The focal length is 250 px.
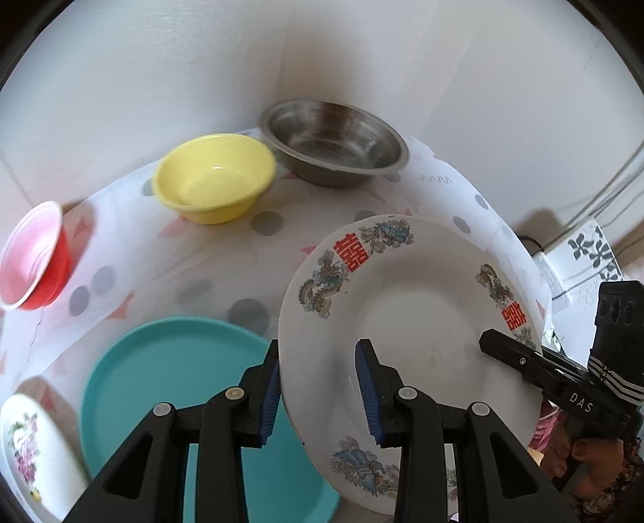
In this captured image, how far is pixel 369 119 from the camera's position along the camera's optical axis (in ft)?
0.924

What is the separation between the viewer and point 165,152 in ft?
0.836

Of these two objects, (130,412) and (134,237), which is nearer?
(130,412)

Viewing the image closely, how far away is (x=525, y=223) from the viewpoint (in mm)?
743

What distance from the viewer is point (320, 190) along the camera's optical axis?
263mm

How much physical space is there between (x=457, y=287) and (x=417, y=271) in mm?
38

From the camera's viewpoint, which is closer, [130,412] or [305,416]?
[305,416]

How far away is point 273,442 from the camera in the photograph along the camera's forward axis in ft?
0.481

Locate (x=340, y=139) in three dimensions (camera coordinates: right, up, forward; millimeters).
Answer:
(28, 193, 300)

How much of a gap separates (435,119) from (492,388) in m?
0.982

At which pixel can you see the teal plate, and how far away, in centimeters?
(169, 386), 14.6 centimeters

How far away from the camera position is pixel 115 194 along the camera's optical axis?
0.208 m

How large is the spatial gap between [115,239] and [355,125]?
32.5cm

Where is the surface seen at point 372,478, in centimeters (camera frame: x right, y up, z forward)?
(2.4, -9.2, 8.5)

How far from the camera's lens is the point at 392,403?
71 millimetres

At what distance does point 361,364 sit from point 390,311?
2.62 inches

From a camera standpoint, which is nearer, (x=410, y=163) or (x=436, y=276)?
(x=436, y=276)

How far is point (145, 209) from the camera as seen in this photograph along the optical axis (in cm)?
20.8
